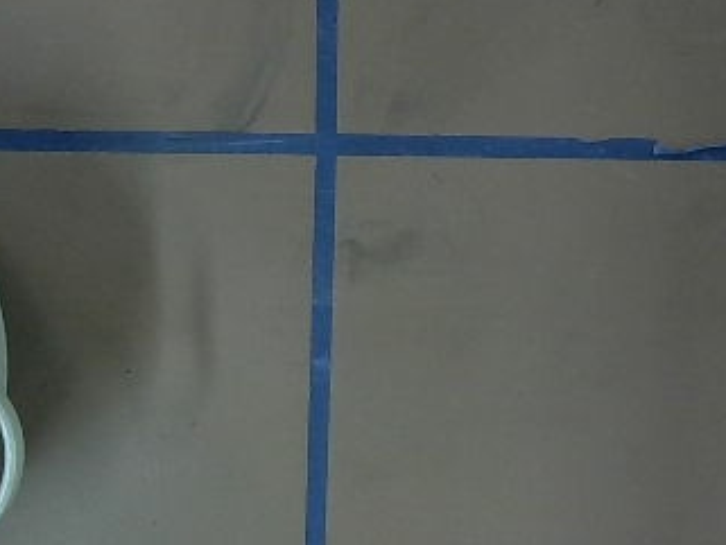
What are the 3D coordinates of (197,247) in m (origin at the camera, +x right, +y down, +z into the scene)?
(-0.078, -0.012, 0.491)

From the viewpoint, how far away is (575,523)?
0.512 metres

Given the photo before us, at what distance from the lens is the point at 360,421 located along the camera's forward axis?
50.3 cm

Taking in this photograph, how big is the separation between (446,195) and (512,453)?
12.9 centimetres

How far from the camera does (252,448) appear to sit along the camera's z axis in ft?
1.645

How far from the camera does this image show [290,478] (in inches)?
19.82

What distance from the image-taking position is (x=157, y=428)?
0.498m

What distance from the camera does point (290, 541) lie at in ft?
1.661

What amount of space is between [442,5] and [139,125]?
150mm

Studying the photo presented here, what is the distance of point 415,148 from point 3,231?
0.197 meters

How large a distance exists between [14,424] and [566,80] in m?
0.289

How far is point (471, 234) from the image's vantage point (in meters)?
0.497

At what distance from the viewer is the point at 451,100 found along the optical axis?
491 millimetres

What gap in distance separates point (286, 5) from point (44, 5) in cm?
11.1

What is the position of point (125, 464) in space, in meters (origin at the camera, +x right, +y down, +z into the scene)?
(-0.115, 0.093, 0.499)

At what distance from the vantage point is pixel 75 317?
49.2cm

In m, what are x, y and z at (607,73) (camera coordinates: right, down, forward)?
(0.113, -0.092, 0.493)
